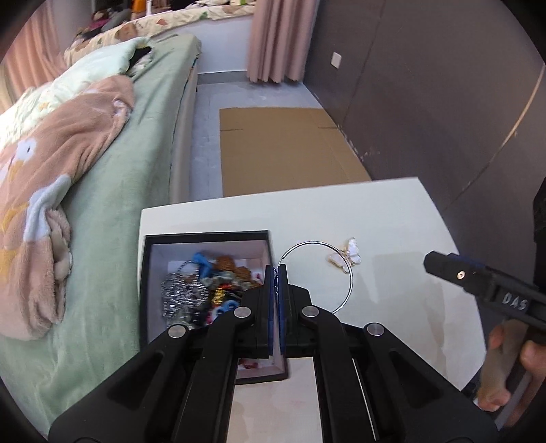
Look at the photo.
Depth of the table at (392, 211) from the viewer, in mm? 272 mm or so.
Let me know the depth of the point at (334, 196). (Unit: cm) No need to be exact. About 27 cm from the camera.
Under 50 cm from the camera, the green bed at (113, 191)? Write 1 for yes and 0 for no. 1
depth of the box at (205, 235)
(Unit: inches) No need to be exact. Maybe 7 in.
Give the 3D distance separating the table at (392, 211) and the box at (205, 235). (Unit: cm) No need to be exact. roughly 26 cm
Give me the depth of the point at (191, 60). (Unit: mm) Maybe 759 mm.
